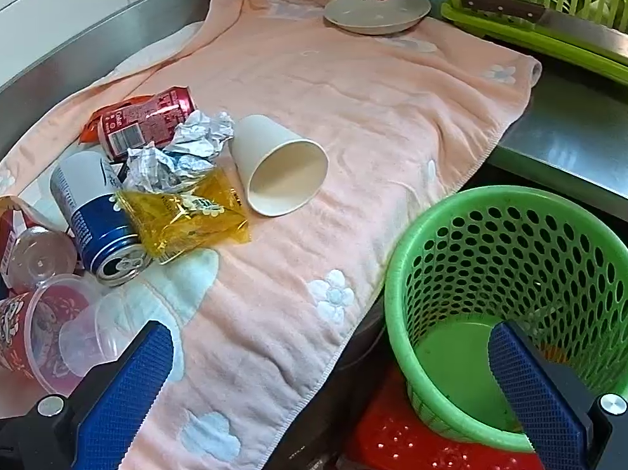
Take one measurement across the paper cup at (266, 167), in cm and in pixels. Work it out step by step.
Physical size ≈ 8.5 cm
Opposite edges: (230, 148), (315, 193)
Apparent size = sqrt((315 - 230)^2 + (193 - 148)^2) = 96 px
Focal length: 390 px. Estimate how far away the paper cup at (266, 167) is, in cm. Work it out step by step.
Distance = focal length * physical size / apparent size = 390 * 8.5 / 96 = 34.5 cm
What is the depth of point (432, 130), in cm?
40.1
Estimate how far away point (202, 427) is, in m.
0.221
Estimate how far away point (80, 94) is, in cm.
48.0
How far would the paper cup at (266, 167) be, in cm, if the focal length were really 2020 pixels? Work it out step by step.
Distance = focal length * physical size / apparent size = 2020 * 8.5 / 96 = 178.9 cm
